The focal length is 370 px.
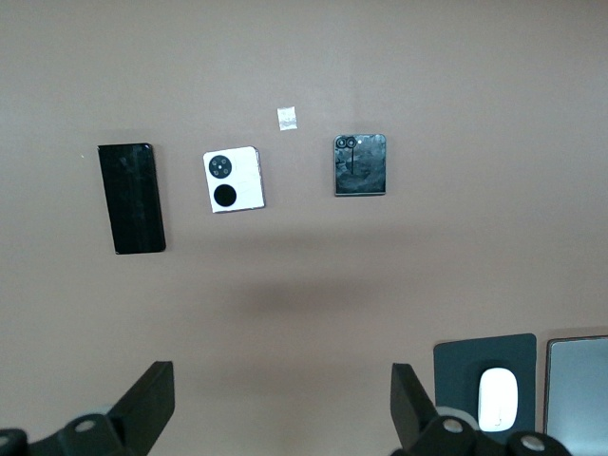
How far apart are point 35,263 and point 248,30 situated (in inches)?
18.02

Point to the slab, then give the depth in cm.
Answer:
[131,199], 51.9 cm

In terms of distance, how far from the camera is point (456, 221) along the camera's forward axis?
0.539 metres

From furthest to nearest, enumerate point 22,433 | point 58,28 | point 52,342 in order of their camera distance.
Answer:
point 52,342 → point 58,28 → point 22,433

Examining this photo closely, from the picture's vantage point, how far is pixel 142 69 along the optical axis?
1.622ft

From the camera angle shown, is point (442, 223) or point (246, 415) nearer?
point (442, 223)

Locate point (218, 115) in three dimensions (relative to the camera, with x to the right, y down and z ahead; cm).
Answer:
(-12.2, -16.1, 50.8)

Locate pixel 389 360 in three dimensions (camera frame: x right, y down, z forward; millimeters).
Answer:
(131, 202, 578)

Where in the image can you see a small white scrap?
[288,119]

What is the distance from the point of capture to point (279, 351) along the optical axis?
57.4 cm

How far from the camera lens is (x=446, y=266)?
55.1 cm

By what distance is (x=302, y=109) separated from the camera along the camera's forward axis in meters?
0.507

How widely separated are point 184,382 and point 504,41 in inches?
26.92

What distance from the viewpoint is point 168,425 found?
59.7cm

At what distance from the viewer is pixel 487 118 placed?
0.511 meters

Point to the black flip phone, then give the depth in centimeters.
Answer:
(359, 164), 51.5 centimeters

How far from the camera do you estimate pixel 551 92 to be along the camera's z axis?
19.85 inches

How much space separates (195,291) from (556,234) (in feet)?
1.792

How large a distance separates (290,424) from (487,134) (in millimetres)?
539
